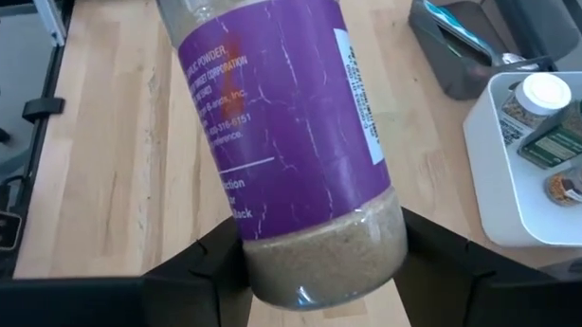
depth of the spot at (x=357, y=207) About 71 millimeters.
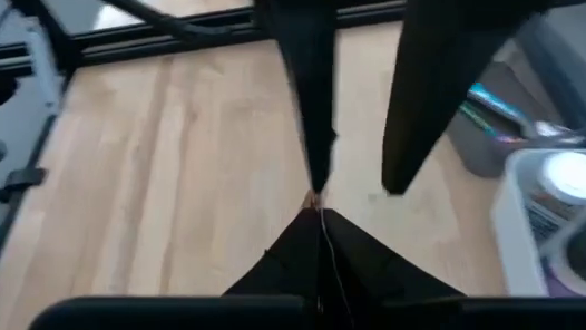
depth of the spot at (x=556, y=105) About 450 millimeters.
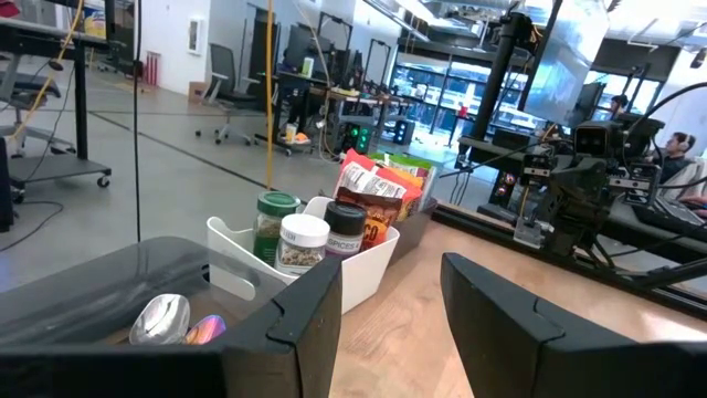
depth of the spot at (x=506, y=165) About 1092 millimeters.
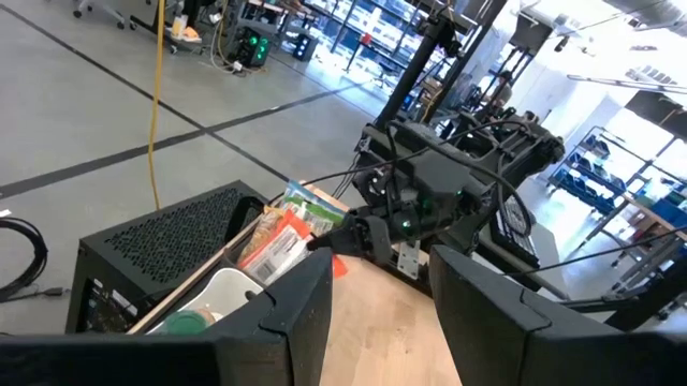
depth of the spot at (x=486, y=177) About 517 millimeters.
